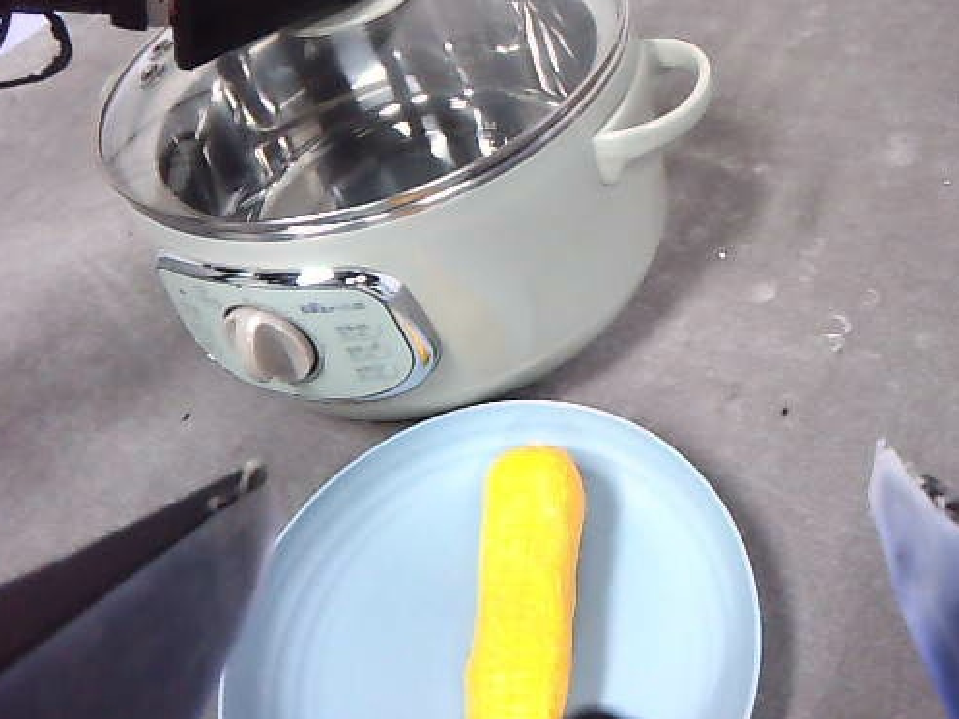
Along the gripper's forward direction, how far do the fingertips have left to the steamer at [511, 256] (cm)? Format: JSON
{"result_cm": 21.6}
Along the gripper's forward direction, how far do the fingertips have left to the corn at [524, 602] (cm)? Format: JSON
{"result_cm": 14.7}
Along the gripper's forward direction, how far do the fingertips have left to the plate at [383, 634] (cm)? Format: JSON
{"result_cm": 16.4}
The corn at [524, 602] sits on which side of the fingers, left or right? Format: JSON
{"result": "left"}
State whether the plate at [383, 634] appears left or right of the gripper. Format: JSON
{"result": "left"}
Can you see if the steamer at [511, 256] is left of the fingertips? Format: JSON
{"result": true}
